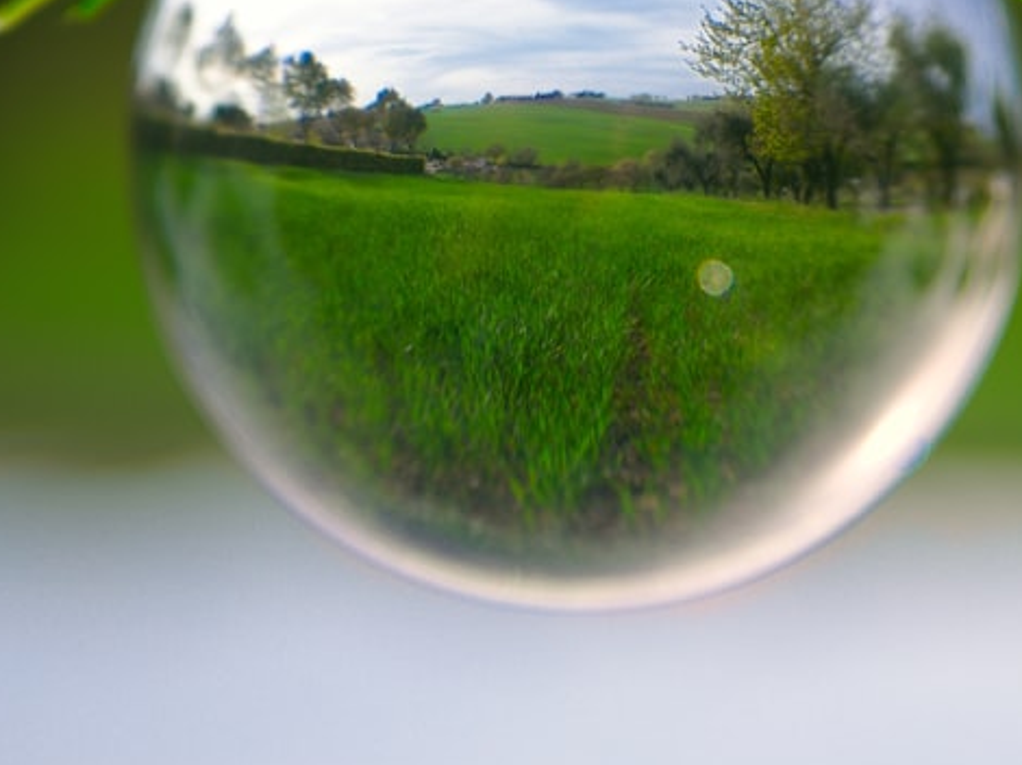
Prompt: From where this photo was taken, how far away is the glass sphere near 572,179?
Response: 16.7 cm

